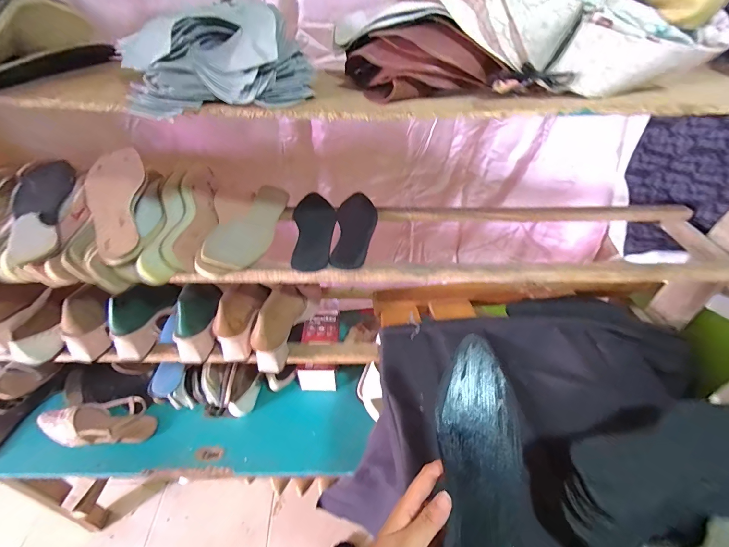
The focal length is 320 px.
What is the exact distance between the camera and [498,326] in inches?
25.20

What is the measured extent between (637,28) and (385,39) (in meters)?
0.242

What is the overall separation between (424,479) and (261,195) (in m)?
0.513

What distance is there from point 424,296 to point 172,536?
49.40 inches

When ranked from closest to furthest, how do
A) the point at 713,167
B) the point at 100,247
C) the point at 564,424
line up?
the point at 100,247
the point at 564,424
the point at 713,167

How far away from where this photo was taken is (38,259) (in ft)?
1.405

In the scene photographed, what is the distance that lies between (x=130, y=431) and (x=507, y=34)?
1012mm

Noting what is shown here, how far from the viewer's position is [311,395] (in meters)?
0.826

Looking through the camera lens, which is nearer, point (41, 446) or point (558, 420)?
point (558, 420)

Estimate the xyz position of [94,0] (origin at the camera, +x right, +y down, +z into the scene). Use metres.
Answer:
(-0.501, -0.506, 0.595)

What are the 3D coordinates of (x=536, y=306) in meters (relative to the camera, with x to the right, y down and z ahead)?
(0.372, 0.071, 0.693)

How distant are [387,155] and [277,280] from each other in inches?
20.89

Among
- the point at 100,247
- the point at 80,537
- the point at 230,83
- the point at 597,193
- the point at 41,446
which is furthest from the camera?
the point at 80,537

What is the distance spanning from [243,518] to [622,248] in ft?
4.683

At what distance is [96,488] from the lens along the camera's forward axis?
0.987 m

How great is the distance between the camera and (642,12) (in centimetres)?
31.4

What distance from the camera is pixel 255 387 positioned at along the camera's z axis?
0.814m

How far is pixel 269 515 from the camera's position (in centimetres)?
115.1

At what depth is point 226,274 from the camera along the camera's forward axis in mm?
484

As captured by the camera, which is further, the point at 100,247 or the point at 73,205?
the point at 73,205

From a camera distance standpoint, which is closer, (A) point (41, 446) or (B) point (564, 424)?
(B) point (564, 424)

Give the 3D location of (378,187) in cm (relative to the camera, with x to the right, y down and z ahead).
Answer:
(4.1, -24.5, 91.7)

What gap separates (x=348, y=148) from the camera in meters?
0.844
